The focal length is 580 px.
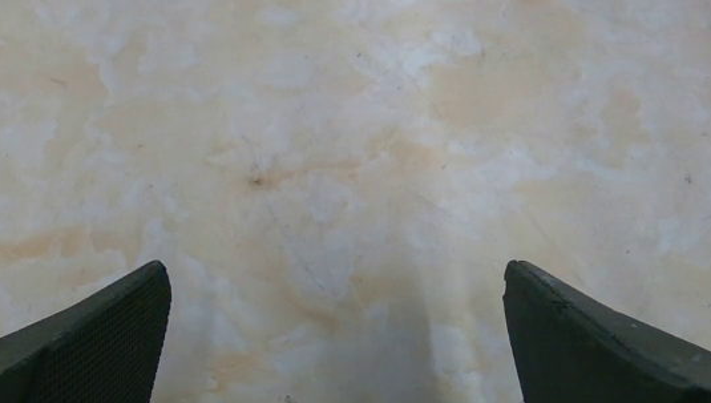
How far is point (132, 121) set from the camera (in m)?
0.240

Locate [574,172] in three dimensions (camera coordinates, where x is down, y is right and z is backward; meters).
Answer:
(-0.011, 0.081, -0.215)

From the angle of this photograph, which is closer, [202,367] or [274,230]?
[202,367]

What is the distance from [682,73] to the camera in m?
0.231

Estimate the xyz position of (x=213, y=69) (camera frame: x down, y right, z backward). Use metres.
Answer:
(-0.058, -0.063, -0.250)

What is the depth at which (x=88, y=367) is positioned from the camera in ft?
0.322

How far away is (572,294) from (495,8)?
0.171m

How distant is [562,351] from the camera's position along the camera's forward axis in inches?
4.34

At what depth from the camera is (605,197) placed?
0.689 ft

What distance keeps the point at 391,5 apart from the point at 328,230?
112 mm

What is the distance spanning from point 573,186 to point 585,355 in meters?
0.124

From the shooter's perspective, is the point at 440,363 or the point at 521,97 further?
the point at 521,97

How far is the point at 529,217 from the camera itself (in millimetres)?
208

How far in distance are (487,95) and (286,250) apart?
4.01 inches

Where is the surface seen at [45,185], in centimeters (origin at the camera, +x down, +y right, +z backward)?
(-0.7, -12.7, -22.9)

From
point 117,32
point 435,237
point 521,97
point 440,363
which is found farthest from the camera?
point 117,32

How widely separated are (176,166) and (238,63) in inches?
2.19

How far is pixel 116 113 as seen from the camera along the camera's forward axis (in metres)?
0.243

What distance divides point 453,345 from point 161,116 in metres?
0.150

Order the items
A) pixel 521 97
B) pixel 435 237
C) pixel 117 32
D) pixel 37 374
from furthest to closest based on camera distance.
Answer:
pixel 117 32 > pixel 521 97 > pixel 435 237 > pixel 37 374

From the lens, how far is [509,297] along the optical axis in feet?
0.477

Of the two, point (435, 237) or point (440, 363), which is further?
point (435, 237)

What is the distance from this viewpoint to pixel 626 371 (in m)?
0.086
